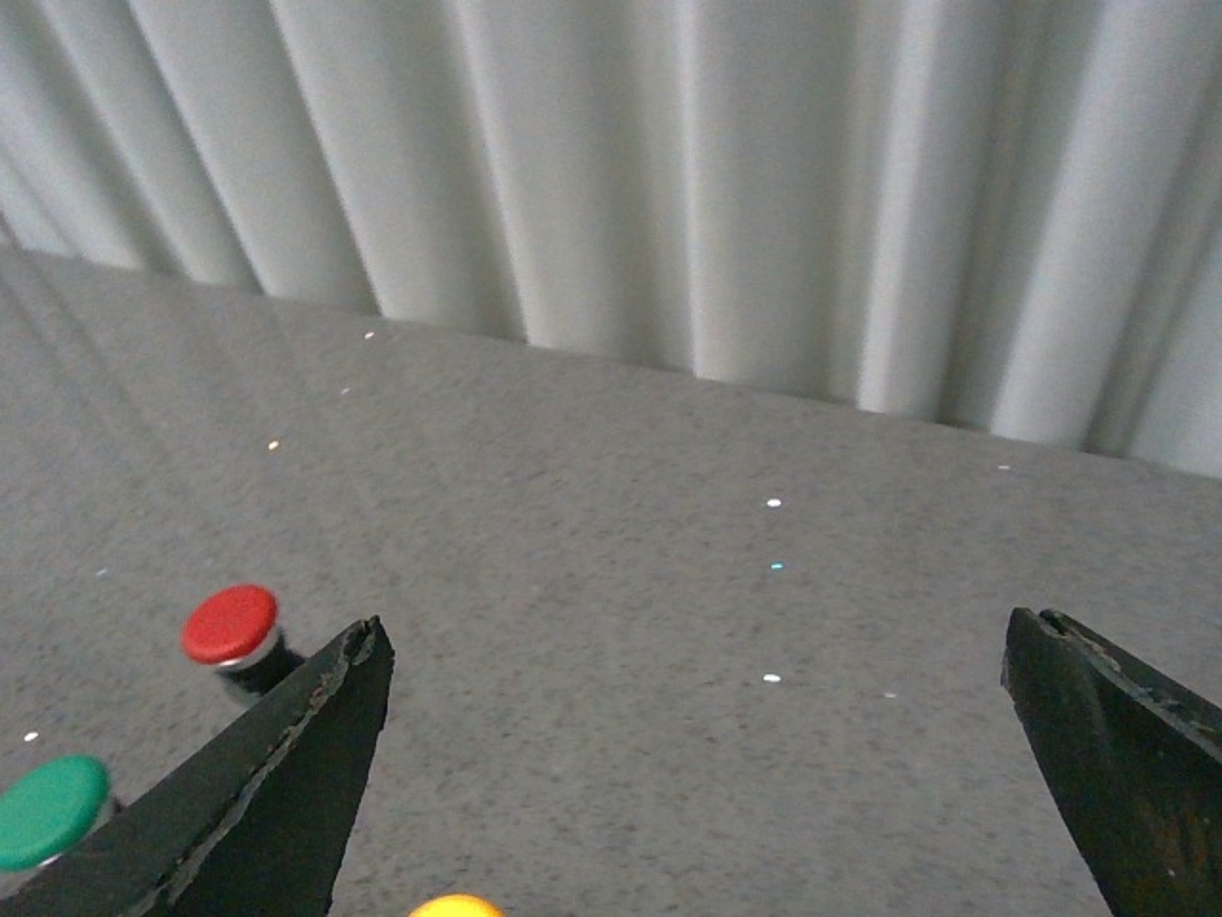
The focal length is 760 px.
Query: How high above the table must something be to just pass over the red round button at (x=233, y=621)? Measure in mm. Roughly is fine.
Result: 75
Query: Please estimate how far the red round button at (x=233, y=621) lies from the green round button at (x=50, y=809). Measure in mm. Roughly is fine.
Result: 85
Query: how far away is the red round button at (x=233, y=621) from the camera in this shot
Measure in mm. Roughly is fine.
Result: 314
